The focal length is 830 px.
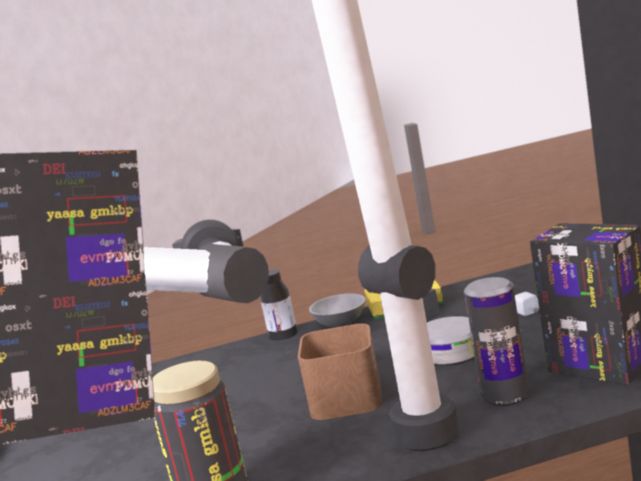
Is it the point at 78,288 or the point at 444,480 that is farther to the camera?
the point at 444,480

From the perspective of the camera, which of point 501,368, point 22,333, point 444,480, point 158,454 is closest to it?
point 22,333

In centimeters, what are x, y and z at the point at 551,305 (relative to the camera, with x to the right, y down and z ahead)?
(26.1, 7.4, 93.7)

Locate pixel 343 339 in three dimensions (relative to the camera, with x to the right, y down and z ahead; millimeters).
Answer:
(28, 123, 1034)

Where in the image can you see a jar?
(196, 424)

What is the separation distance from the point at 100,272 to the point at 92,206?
47mm

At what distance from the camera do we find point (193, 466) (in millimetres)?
771

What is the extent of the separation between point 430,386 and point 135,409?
357 millimetres

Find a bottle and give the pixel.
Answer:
(278,309)

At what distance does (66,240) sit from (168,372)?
26.6 cm

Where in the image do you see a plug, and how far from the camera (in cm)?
(526,304), 114.3 cm

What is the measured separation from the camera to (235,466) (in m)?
0.792

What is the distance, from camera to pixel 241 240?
118.7 centimetres

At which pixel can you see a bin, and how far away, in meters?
[340,373], 0.951 meters

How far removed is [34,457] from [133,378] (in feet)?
1.677

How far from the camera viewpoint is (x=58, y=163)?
56.6cm

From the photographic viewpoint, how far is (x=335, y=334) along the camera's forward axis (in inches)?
40.66

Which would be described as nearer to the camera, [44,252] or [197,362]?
[44,252]

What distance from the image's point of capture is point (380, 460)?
0.852 meters

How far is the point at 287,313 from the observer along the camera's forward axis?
4.072ft

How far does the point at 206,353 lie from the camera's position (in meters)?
1.253
